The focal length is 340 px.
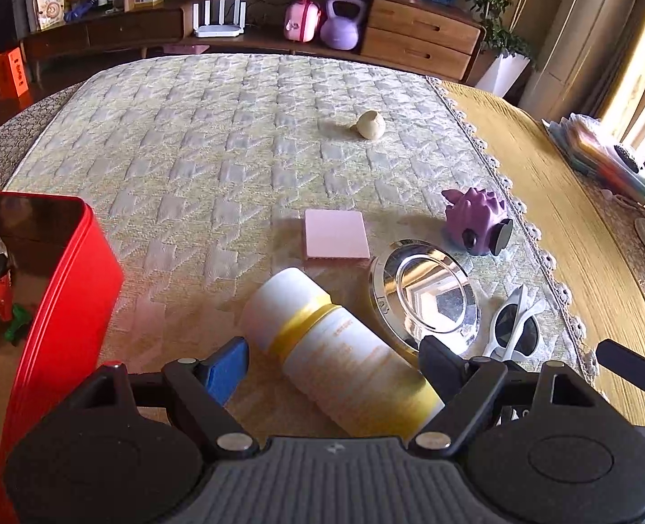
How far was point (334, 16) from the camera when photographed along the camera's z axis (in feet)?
4.002

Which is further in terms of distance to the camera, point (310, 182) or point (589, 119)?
point (589, 119)

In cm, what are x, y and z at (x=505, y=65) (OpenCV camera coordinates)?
(86.3, -93.7, 124.0)

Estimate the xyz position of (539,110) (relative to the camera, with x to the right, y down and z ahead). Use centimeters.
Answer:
(111.7, -78.9, 135.7)

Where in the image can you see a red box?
[67,295]

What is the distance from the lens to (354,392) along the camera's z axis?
0.137 m

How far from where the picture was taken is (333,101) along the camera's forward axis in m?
0.362

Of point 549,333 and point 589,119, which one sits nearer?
point 549,333

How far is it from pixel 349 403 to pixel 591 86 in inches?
73.80

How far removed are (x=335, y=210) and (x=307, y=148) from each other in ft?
0.268

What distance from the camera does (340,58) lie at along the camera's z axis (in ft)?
4.432

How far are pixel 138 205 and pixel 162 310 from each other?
0.098 meters

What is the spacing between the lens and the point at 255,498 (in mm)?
44

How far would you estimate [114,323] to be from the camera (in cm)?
17.8

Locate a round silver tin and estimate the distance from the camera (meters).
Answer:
(429, 304), 0.182 meters

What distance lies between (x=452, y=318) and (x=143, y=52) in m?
1.883

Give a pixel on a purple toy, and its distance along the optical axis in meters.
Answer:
(476,222), 0.221 meters

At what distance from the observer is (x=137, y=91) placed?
32.8 centimetres

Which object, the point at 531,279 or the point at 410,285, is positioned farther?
the point at 531,279

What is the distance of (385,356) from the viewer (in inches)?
5.75
